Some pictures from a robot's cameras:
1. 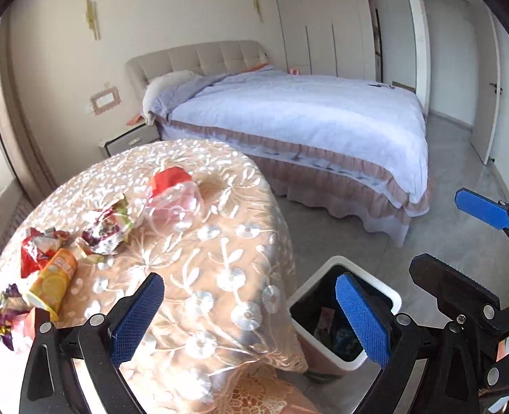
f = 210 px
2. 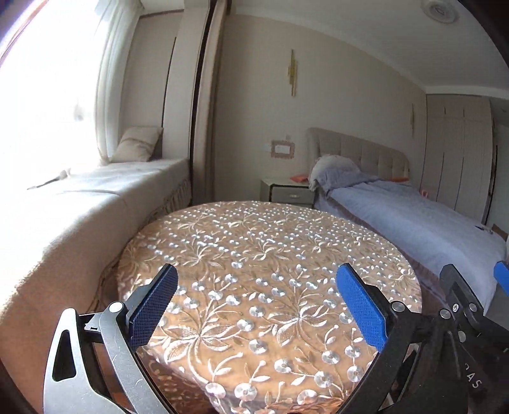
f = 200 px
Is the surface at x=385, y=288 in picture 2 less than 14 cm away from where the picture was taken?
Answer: nope
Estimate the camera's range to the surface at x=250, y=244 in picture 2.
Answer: 47.5 cm
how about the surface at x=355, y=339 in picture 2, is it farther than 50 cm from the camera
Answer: nope
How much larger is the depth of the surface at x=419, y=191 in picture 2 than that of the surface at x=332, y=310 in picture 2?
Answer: 238.6 cm
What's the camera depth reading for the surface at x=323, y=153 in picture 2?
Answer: 199.6 cm
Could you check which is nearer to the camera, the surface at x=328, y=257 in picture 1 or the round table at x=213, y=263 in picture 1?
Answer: the round table at x=213, y=263 in picture 1
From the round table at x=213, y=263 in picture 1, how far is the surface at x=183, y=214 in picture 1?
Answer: 7.4 cm
